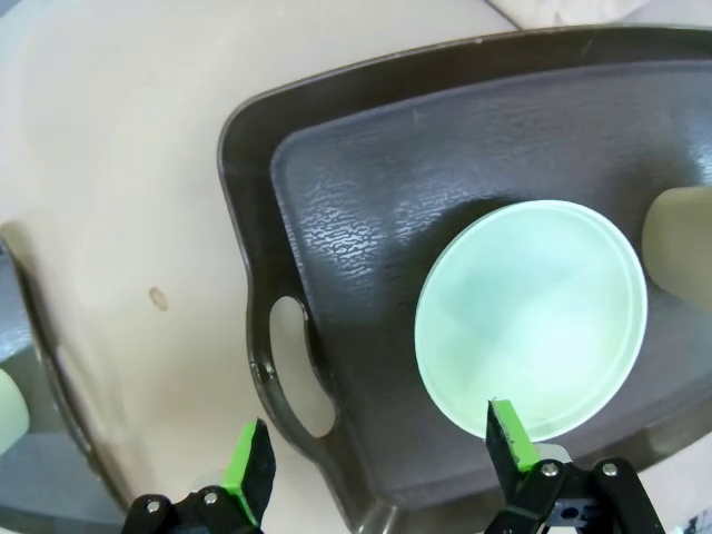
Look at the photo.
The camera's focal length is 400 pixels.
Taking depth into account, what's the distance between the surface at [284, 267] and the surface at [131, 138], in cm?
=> 11.6 cm.
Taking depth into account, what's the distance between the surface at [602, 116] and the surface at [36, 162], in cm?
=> 35.4 cm.
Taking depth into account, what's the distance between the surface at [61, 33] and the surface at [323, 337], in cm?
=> 26.0 cm.
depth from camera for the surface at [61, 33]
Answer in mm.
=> 179 mm.
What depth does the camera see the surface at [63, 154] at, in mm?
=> 195 mm.
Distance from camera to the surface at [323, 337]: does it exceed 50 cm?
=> Nope.
